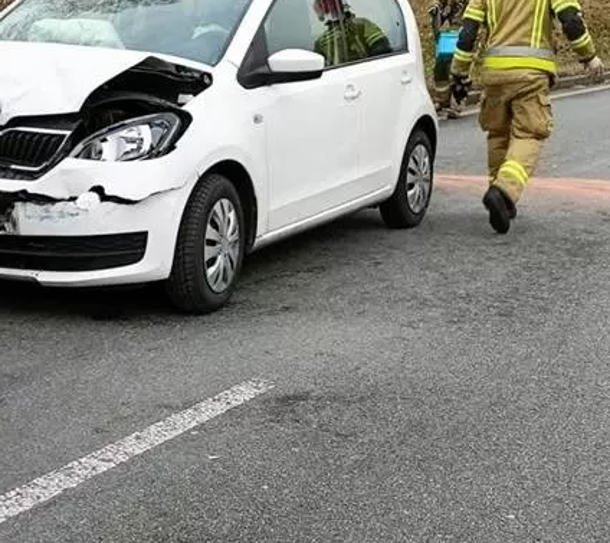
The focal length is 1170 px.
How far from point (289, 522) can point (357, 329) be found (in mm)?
2004

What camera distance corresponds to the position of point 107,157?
5047 mm

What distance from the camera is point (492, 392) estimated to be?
183 inches

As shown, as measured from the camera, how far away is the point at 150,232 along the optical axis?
5082 mm

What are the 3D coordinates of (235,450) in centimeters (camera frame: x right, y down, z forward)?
(-24, 60, 400)

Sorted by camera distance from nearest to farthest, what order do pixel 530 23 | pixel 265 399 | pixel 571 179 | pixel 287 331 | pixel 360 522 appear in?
1. pixel 360 522
2. pixel 265 399
3. pixel 287 331
4. pixel 530 23
5. pixel 571 179

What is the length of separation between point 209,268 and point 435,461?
1.85 m

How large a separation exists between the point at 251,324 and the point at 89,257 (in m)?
0.83

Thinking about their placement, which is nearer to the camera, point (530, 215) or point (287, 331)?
point (287, 331)

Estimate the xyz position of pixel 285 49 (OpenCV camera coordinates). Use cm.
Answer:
(-10, -113, 596)

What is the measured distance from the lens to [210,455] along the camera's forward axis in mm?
3948

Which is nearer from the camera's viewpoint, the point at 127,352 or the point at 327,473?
the point at 327,473

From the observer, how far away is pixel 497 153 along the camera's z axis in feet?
26.2

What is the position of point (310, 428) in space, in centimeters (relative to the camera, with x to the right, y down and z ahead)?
(2, 56, 422)

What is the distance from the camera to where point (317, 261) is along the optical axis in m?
6.73

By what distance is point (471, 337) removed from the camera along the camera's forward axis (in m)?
5.37

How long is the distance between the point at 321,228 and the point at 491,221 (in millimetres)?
1093

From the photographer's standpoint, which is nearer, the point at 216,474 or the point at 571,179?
the point at 216,474

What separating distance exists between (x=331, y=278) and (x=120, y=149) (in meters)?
1.68

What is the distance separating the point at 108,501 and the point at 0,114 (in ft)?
6.90

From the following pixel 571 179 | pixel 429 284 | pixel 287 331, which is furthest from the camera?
pixel 571 179

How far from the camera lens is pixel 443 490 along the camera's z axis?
3751 mm

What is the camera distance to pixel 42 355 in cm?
489
